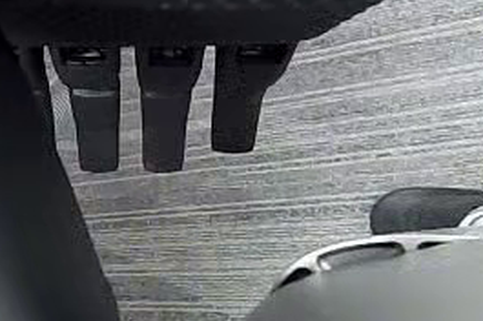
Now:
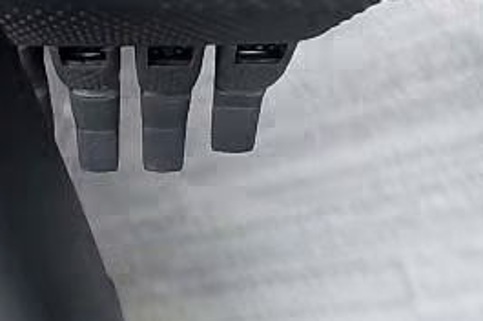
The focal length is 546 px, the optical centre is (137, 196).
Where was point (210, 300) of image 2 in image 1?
[231, 234]
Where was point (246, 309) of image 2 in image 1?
[270, 246]
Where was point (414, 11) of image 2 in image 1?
out of view
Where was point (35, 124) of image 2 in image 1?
on the gripper
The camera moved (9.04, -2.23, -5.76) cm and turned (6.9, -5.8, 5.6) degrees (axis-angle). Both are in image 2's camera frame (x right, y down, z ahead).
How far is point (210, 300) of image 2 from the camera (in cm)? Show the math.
In image 1: (231, 234)
Lens distortion: small
With the camera's turn undone = (231, 234) rotated by (-6.9, 5.8, -5.6) degrees = (298, 290)
Shift in x = 298 − 210 = 88 px
Pixels from centre = 298 − 137 = 161 px
Depth = (focal length × move right − pixels from centre × move ahead) ÷ shift = (546 × 9.04 − 161 × (-5.76)) ÷ 88 = (4935.84 − (-927.36)) ÷ 88 = 5863.2 ÷ 88 = 66.6 cm
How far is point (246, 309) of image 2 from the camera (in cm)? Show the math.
In image 1: (270, 246)
Lens distortion: small
With the camera's turn undone = (270, 246) rotated by (-6.9, 5.8, -5.6) degrees = (341, 299)
Shift in x = 341 − 246 = 95 px
Pixels from centre = 341 − 137 = 204 px
Depth = (focal length × move right − pixels from centre × move ahead) ÷ shift = (546 × 9.04 − 204 × (-5.76)) ÷ 95 = (4935.84 − (-1175.04)) ÷ 95 = 6110.88 ÷ 95 = 64.3 cm
